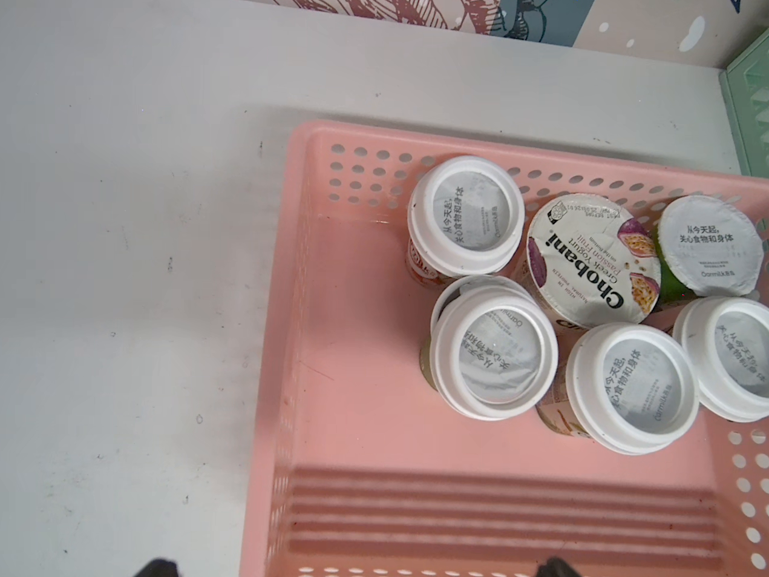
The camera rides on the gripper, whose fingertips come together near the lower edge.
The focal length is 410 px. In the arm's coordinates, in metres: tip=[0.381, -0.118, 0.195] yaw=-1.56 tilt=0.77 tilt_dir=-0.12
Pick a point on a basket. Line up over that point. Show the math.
Basket: pixel (281, 378)
Spot straight below the gripper: (325, 511)
Error right in the image ≈ -0.026 m
Error up in the image ≈ 0.065 m
Image right, in the arm's axes = (cos(yaw), sin(yaw)) = (cos(-1.56), sin(-1.56)) = (0.011, -1.000)
Image up, in the arm's axes = (-sin(yaw), cos(yaw)) = (1.000, 0.011)
Move = error right × image right + error up × image up = -0.026 × (0.011, -1.000) + 0.065 × (1.000, 0.011) = (0.065, 0.027) m
Goal = tip + move = (0.381, -0.118) + (0.065, 0.027) = (0.446, -0.091) m
Length of the move = √(0.065² + 0.027²) = 0.070 m
Already lined up (within 0.02 m)? 0.070 ≥ 0.02, so no
